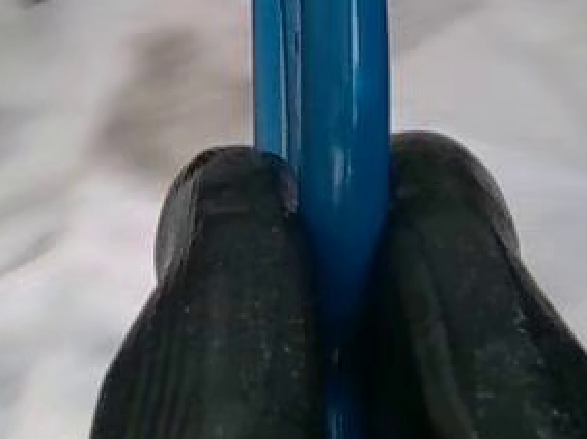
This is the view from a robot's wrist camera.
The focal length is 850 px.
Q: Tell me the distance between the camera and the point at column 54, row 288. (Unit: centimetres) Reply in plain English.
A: The camera is separated from the point at column 54, row 288 by 92cm.
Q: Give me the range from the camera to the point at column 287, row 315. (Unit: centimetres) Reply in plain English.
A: Seen from the camera, the point at column 287, row 315 lies at a depth of 7cm.
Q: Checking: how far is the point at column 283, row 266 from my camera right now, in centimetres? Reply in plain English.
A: Seen from the camera, the point at column 283, row 266 lies at a depth of 7cm.
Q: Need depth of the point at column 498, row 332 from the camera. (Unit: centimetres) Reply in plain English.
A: The point at column 498, row 332 appears at a camera distance of 6cm.
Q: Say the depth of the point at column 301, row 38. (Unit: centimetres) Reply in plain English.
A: The point at column 301, row 38 sits 8cm from the camera.
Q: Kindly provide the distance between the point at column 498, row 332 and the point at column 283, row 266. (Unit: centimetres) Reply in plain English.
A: The distance of the point at column 498, row 332 from the point at column 283, row 266 is about 2cm.
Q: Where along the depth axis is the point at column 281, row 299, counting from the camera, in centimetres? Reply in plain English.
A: The point at column 281, row 299 sits 7cm from the camera.
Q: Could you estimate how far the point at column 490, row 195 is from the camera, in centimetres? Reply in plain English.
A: The point at column 490, row 195 sits 8cm from the camera.
